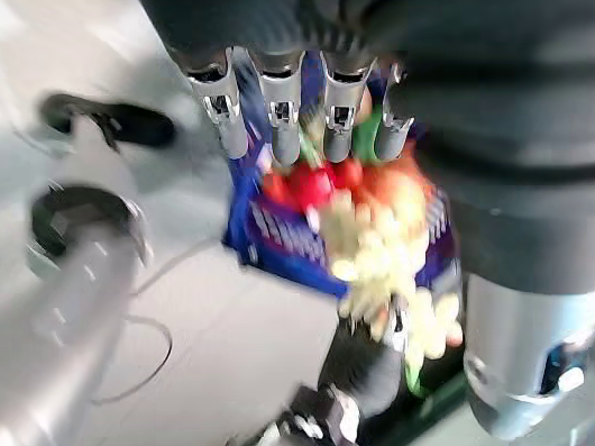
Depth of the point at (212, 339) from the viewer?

roughly 114.9 cm

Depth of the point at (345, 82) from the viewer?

roughly 14.1 cm

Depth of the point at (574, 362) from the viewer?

roughly 8.2 cm

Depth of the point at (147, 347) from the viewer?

roughly 107.0 cm

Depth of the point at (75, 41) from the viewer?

roughly 58.8 cm

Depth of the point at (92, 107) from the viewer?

roughly 60.3 cm

